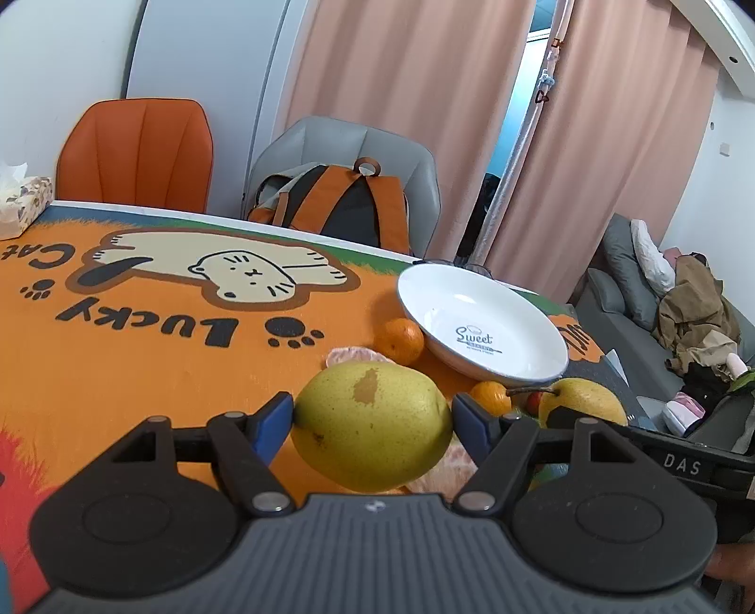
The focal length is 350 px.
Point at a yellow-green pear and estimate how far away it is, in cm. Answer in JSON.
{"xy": [373, 425], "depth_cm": 11.9}
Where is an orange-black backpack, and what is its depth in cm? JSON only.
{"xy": [339, 203], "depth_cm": 73.0}
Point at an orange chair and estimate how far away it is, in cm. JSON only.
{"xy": [137, 151], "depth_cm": 75.1}
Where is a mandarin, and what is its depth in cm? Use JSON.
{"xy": [398, 341], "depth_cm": 29.1}
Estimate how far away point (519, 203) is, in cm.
156.4
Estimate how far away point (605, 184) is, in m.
1.553
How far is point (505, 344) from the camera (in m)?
0.386
